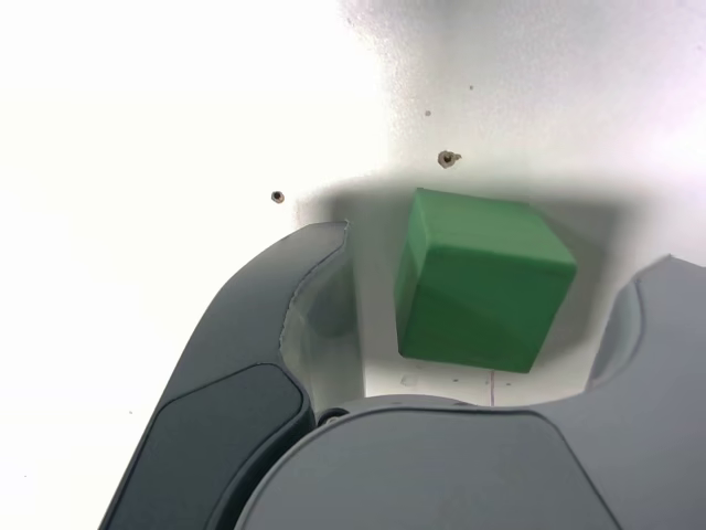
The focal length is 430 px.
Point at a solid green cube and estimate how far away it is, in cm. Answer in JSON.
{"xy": [485, 282], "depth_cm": 11.4}
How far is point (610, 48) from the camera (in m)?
0.120
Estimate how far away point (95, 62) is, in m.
0.129
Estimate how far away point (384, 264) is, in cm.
15.9
